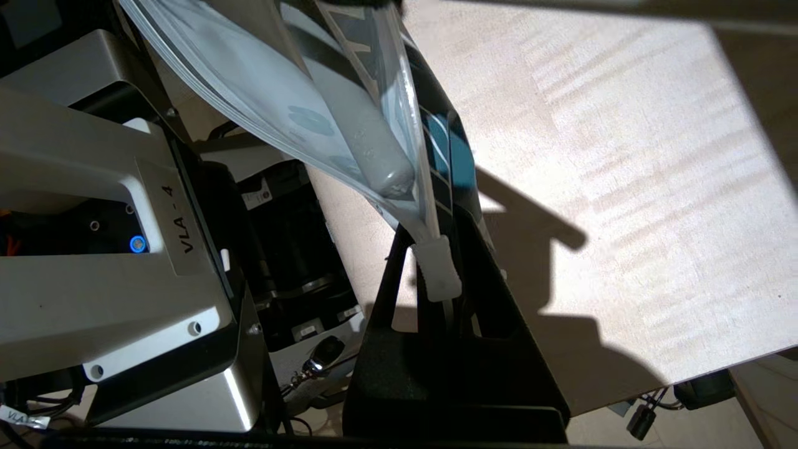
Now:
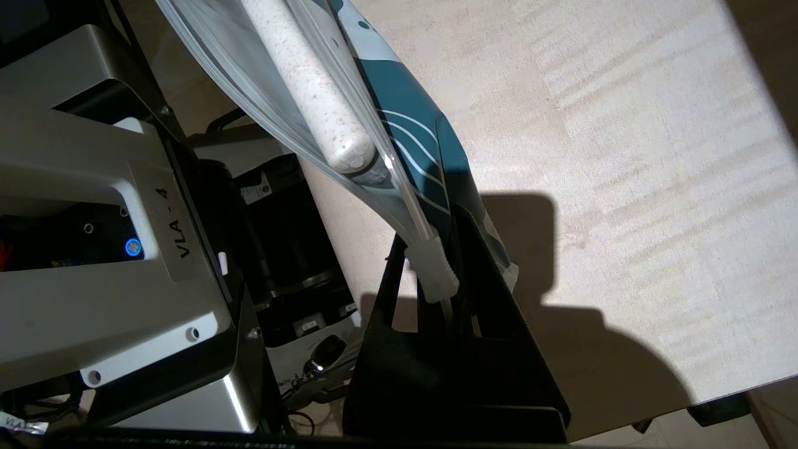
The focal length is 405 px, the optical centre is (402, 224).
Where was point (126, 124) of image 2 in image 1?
[134, 124]
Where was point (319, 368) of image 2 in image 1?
[318, 367]
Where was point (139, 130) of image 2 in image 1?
[147, 130]
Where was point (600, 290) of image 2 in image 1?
[587, 273]
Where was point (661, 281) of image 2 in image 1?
[645, 264]
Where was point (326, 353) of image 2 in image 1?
[325, 353]
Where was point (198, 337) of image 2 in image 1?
[200, 331]
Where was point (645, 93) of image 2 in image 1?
[627, 88]
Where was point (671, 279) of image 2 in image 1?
[654, 262]
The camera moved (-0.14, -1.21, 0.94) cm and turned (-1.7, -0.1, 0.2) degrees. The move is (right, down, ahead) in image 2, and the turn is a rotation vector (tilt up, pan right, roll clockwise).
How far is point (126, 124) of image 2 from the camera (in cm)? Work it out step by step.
Same point in image 1: (134, 124)
Lens distortion: small
Without the rotation = (134, 124) rotated by (1.7, 0.1, -0.2) degrees = (133, 112)
Parallax in y = 112 − 124 = -12 px
Pixels from centre = 112 − 224 = -112 px
Depth = (focal length × move down − pixels from centre × move ahead) / parallax = (405 × (-1.21) − (-112) × 0.94) / (-12) = (-490.05 − (-105.28)) / (-12) = -384.77 / (-12) = 32.1 cm
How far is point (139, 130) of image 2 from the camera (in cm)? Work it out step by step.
Same point in image 1: (147, 130)
Lens distortion: small
Without the rotation = (147, 130) rotated by (1.7, 0.1, -0.2) degrees = (146, 118)
Parallax in y = 118 − 130 = -12 px
Pixels from centre = 118 − 224 = -106 px
Depth = (focal length × move down − pixels from centre × move ahead) / parallax = (405 × (-1.21) − (-106) × 0.94) / (-12) = (-490.05 − (-99.64)) / (-12) = -390.41 / (-12) = 32.5 cm
